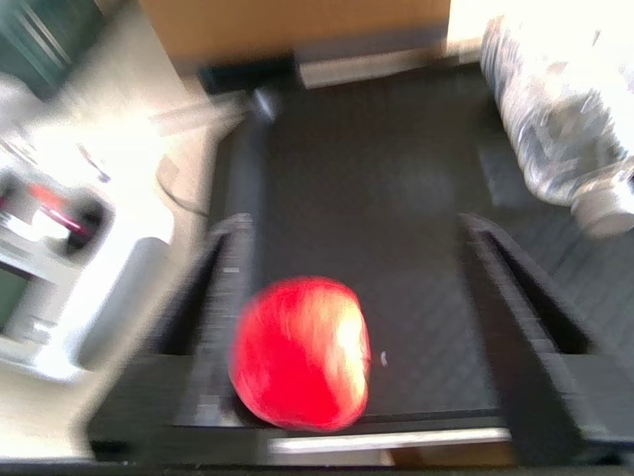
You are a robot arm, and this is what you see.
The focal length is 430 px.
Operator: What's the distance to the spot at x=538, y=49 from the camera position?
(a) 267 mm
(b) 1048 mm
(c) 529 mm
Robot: a
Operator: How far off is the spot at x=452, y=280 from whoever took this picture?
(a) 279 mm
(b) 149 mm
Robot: a
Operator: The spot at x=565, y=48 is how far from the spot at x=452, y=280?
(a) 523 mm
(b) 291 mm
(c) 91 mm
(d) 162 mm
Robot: d
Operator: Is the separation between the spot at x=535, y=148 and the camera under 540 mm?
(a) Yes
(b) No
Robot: a
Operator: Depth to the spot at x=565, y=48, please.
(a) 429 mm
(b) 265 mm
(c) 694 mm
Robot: b
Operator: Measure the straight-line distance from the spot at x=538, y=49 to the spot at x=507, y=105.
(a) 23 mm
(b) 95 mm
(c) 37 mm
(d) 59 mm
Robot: c
